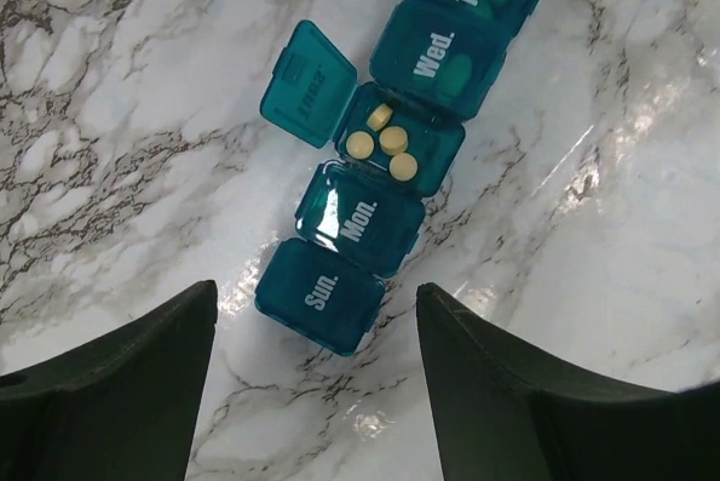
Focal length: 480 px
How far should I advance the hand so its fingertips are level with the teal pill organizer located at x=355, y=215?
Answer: 1.0 inches
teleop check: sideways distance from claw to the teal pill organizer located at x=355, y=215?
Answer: right 0.5 inches
